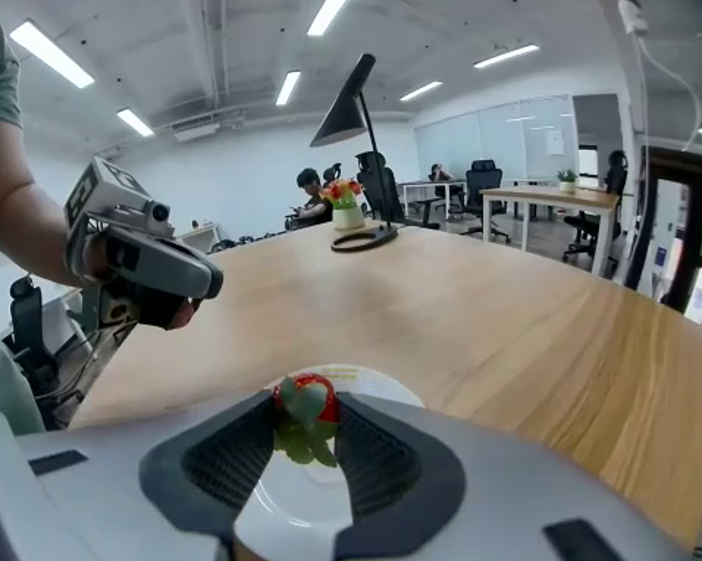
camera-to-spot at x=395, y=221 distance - 1.94m
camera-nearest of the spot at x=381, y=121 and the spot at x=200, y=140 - the spot at x=200, y=140
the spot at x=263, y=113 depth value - 3.91m
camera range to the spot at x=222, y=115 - 3.49m
